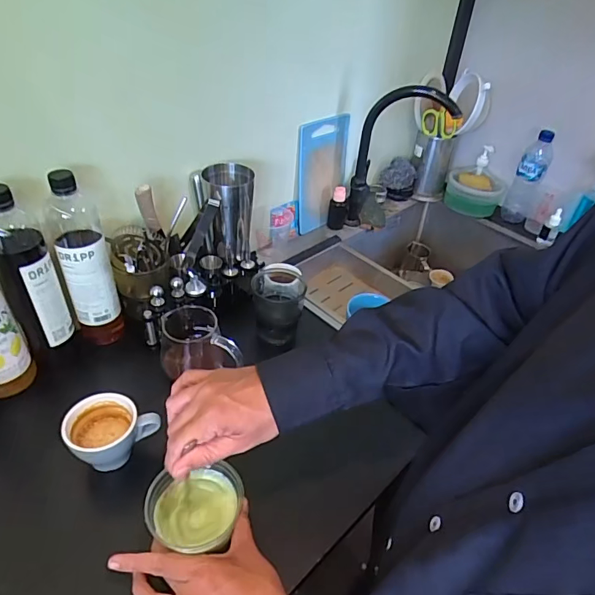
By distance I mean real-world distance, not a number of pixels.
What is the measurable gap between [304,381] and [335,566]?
0.234 m

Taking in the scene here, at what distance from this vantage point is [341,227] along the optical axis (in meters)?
1.082

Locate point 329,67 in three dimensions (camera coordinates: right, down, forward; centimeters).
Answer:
(5.8, -41.7, 81.1)

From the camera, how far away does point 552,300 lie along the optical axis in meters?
0.335

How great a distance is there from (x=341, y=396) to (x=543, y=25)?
1188 millimetres

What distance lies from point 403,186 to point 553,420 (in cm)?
100.6

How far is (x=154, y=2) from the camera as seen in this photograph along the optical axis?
1.981 feet

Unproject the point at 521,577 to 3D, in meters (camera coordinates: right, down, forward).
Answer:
(0.117, 0.146, 0.230)

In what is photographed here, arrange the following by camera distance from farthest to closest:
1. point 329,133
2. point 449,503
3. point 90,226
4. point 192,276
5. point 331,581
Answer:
point 329,133, point 192,276, point 90,226, point 331,581, point 449,503

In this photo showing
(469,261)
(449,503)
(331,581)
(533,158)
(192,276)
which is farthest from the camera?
(469,261)

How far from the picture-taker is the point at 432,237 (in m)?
1.210

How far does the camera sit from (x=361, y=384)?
1.403 ft

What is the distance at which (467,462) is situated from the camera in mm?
335

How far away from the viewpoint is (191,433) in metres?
0.398

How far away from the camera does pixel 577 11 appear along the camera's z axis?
1.098m

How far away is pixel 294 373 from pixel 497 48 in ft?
3.615

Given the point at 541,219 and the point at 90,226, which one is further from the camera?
the point at 541,219

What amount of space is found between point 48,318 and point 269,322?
0.318 meters

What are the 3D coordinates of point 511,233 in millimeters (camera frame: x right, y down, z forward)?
(561, -167, 1154)

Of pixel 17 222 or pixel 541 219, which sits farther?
pixel 541 219

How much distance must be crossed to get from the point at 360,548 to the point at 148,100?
0.837m

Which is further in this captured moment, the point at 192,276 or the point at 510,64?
the point at 510,64

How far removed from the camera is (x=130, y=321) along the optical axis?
0.778 meters
